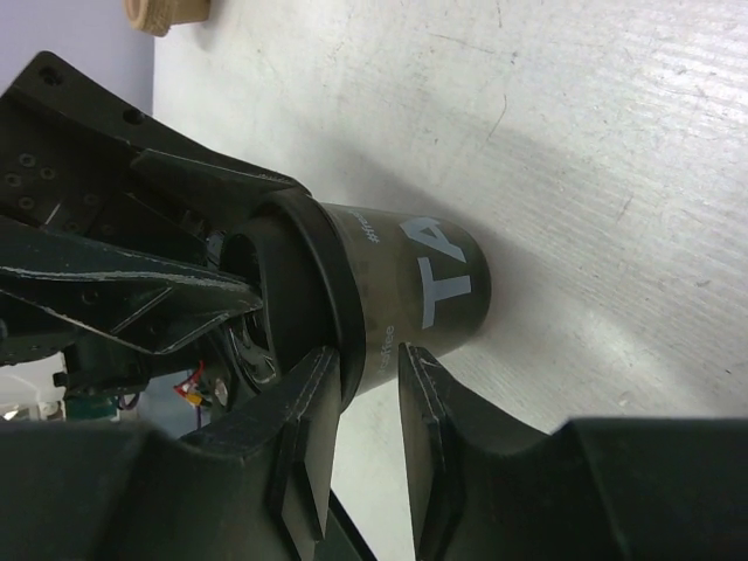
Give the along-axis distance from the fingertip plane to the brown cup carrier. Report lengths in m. Estimated 0.34 meters.
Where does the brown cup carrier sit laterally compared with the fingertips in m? 0.18 meters left or so.
